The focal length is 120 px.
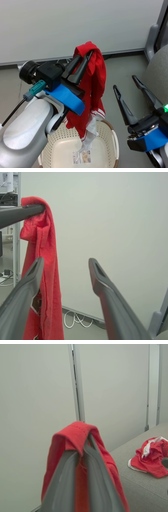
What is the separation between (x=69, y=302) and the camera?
806 millimetres

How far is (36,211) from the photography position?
13.0cm

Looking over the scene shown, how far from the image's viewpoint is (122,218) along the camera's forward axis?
2.033 feet

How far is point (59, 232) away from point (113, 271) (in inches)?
15.90

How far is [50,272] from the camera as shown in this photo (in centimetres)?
13.6

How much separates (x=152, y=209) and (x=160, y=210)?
0.034 m

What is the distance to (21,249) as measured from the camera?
0.823 m

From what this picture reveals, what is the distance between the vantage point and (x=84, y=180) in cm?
62.1

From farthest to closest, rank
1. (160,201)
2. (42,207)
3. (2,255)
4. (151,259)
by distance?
(2,255) > (151,259) > (160,201) > (42,207)

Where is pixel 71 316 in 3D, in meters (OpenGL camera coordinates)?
(-0.090, -0.450, -0.843)

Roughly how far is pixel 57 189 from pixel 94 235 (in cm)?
35.6

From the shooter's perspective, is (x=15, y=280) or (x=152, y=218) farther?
(x=15, y=280)

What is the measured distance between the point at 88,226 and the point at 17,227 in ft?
1.731

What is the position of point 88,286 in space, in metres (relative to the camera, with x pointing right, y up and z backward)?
(0.028, -0.196, -0.742)

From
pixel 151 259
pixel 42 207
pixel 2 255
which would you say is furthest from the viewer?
pixel 2 255

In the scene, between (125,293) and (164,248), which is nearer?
(164,248)

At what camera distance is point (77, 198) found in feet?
2.132

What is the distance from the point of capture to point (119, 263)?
672 millimetres

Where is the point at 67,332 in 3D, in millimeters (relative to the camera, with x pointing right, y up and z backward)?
(-103, -483, -708)

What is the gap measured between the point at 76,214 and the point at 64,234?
0.450 ft

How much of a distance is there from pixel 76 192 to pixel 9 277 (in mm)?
1157

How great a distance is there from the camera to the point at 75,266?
73.9 centimetres

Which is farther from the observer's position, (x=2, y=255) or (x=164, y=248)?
(x=2, y=255)
